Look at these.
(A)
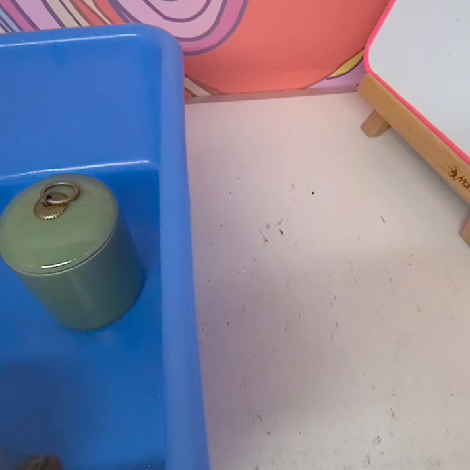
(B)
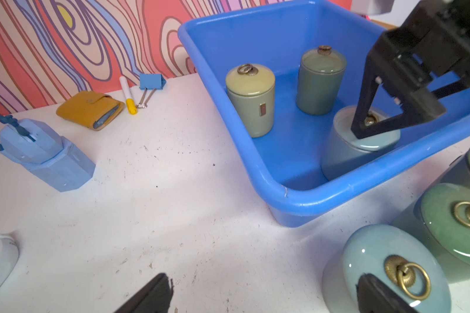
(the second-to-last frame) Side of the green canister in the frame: left.
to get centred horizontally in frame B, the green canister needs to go left.
